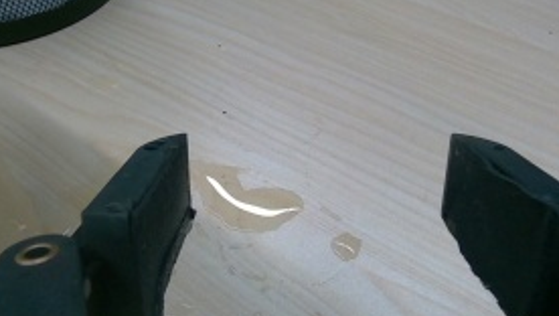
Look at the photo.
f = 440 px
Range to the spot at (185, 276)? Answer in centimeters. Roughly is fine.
19
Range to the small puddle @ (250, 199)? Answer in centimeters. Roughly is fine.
22
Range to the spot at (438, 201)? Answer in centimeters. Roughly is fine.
22
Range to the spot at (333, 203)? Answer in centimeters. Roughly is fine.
22
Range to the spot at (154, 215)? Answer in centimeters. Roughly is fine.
8
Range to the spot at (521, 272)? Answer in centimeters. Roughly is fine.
8
